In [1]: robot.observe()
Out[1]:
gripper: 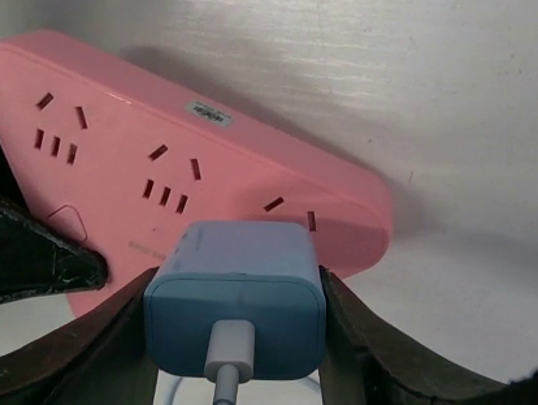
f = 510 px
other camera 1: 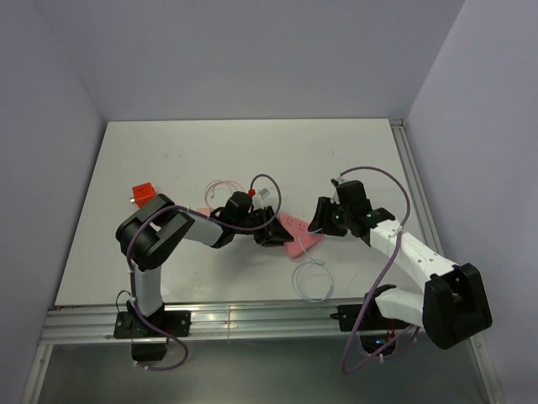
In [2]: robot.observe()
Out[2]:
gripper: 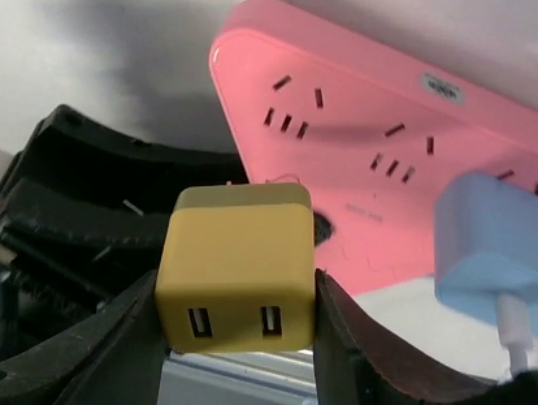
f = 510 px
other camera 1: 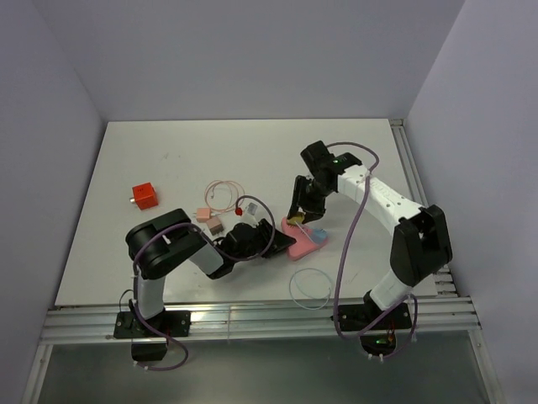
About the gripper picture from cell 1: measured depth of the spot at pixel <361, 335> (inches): 4
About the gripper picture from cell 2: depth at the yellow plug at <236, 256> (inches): 5
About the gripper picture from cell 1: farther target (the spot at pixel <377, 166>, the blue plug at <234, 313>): spot at pixel <377, 166>
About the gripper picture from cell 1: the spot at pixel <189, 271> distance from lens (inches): 5
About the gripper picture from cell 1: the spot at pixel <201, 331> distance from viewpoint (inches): 5
